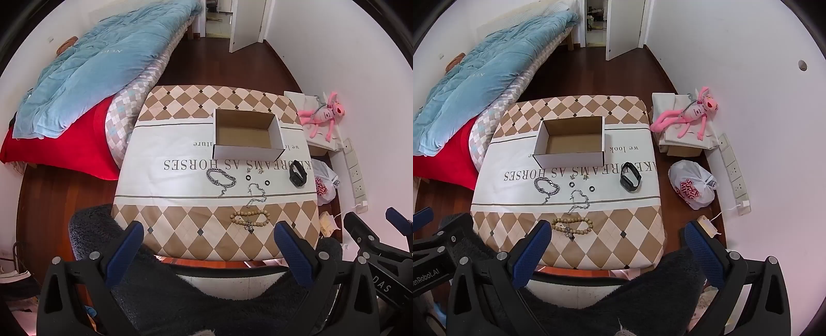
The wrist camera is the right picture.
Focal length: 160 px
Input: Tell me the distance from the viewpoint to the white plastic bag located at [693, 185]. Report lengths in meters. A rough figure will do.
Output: Looks like 0.72 m.
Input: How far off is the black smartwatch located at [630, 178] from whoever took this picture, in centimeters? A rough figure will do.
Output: I'd estimate 42 cm.
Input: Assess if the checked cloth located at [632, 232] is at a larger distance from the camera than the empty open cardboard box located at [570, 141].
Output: no
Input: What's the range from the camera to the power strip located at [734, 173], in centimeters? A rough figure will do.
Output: It's roughly 65 cm from the lens.
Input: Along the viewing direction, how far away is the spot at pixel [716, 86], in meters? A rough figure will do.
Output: Estimated at 0.68 m.
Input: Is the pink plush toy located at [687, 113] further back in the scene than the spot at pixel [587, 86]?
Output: no
